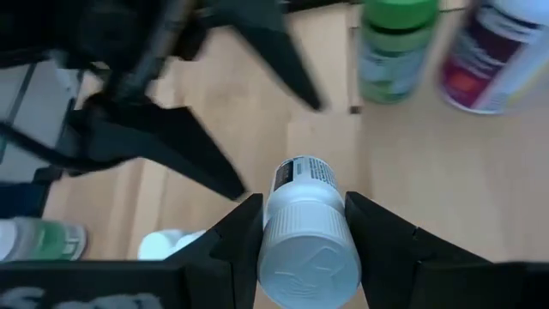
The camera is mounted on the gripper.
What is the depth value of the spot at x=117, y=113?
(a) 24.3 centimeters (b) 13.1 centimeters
(b) 13.1 centimeters
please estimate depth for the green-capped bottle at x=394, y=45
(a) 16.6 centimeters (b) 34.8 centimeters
(a) 16.6 centimeters
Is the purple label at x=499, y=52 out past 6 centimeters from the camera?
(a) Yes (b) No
(a) Yes
